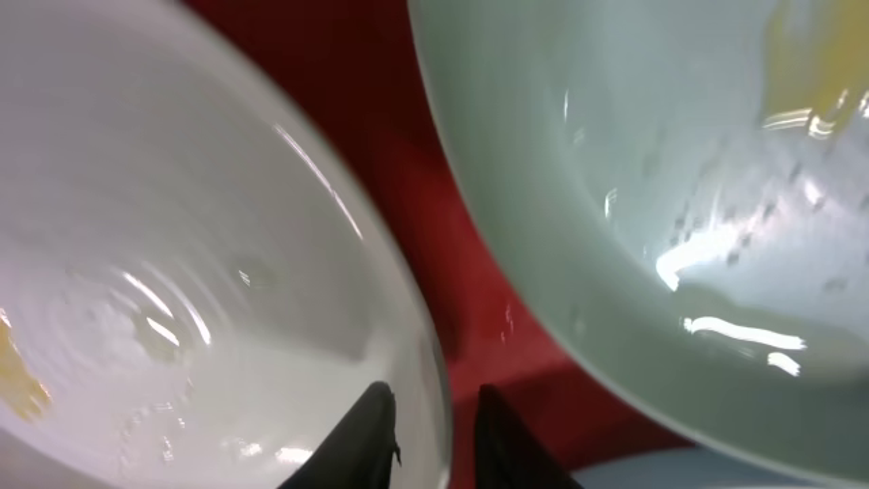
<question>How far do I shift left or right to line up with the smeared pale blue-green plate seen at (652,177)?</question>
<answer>right by 1.5 in</answer>
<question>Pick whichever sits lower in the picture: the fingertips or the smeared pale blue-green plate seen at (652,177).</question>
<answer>the fingertips</answer>
